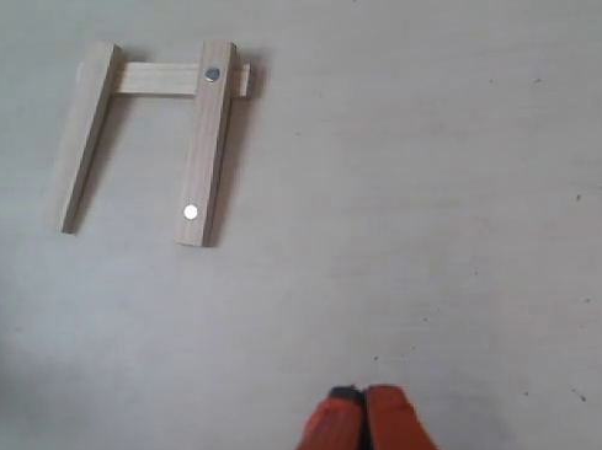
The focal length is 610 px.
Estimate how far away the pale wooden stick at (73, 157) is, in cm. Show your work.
Real span ≈ 10.4 cm
Edge pixels: (56, 223), (105, 43)
Span in pixels = √((105 − 56)² + (223 − 43)²) = 187 px
Distance = focal length × real span / span in pixels = 610 × 10.4 / 187 = 33.9 cm
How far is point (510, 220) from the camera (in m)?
0.28
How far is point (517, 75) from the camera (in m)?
0.29
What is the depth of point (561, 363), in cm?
26.0
